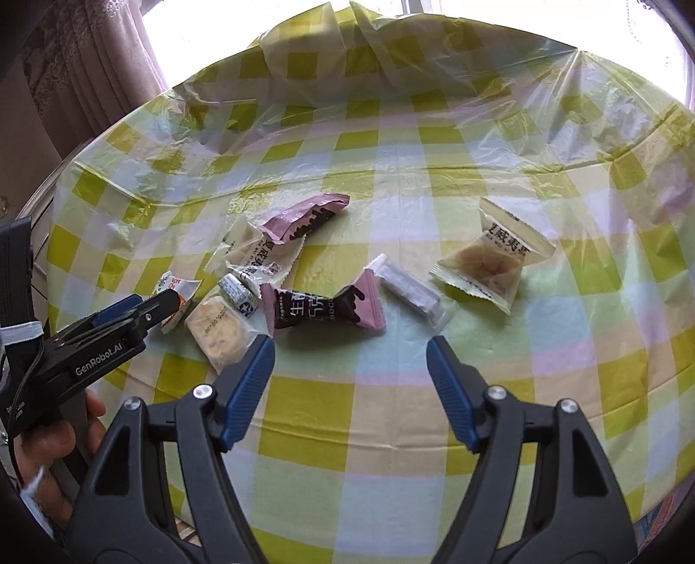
Q1. Can you tell whether the pink-and-dark chocolate packet at (312,212) is broader than 41 millimeters? (yes/no)
A1. no

Q2. What is the depth value of the cloth at (418,116)? A rough figure will do. Tell me briefly.
A2. The depth at the cloth at (418,116) is 347 millimeters.

Q3. Depth of the white nut packet at (486,269) from the viewer? A rough figure will do. Answer in a sentence.
A3. Judging by eye, the white nut packet at (486,269) is 162 millimeters from the camera.

